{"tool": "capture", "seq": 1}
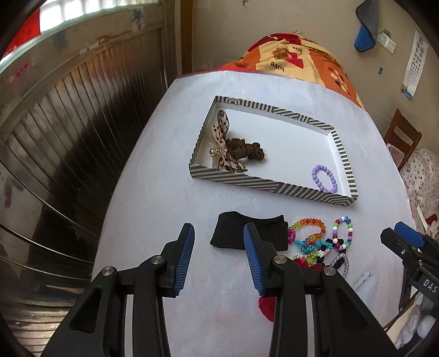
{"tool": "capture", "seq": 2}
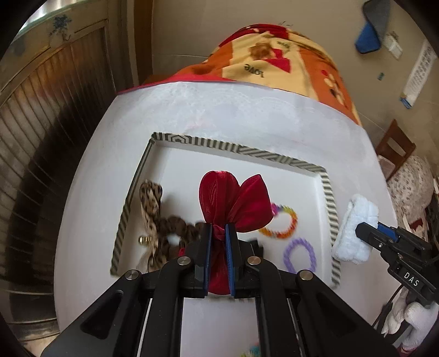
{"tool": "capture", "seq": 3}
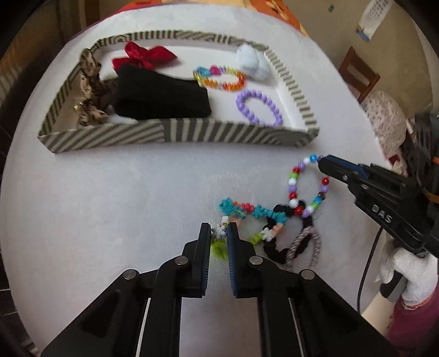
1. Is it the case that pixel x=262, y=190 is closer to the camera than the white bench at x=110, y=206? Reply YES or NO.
NO.
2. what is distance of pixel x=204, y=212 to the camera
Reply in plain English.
Maybe 15.0 centimetres.
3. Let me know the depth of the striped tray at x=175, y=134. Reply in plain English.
14.9 centimetres from the camera.
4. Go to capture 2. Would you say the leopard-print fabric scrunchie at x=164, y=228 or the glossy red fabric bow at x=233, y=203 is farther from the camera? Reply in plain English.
Probably the leopard-print fabric scrunchie.
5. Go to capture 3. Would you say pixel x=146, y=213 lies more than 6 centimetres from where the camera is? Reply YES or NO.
YES.
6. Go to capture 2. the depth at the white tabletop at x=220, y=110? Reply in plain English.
The camera is 31.2 centimetres from the white tabletop at x=220, y=110.
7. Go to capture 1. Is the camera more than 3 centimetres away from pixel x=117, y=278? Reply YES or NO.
YES.
